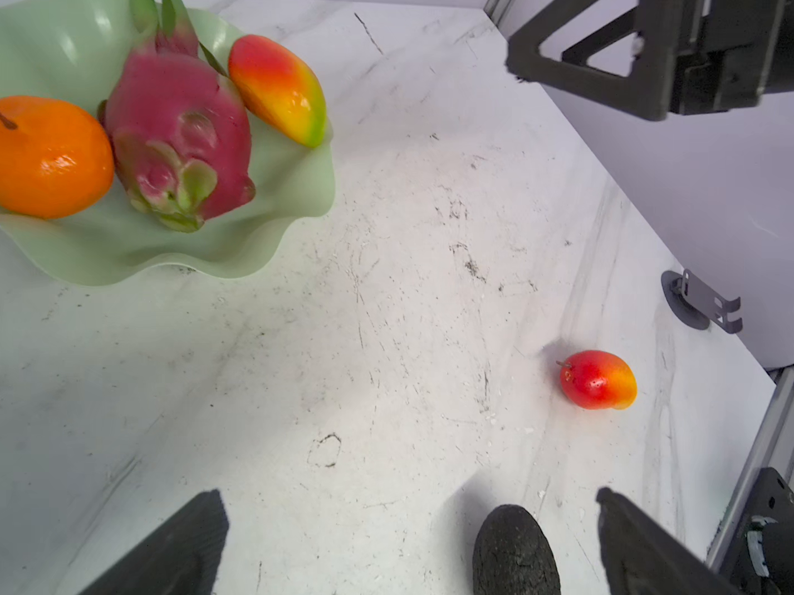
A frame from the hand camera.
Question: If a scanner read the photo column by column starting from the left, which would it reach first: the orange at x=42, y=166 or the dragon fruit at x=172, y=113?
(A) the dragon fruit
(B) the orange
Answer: B

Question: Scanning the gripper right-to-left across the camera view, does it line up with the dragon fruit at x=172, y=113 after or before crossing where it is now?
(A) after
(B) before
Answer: A

